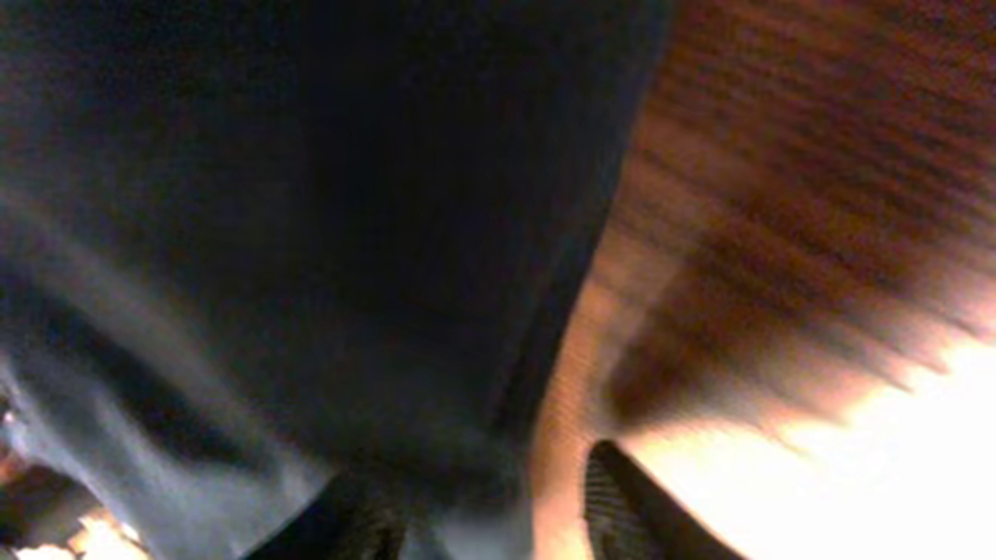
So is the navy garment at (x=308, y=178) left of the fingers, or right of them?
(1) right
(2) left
2
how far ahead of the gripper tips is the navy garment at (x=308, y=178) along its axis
0.7 centimeters
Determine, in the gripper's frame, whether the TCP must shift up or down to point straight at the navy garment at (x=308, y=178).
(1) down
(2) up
2
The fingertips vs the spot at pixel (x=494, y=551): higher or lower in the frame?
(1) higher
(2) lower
1
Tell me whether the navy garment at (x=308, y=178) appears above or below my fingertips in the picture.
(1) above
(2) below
1
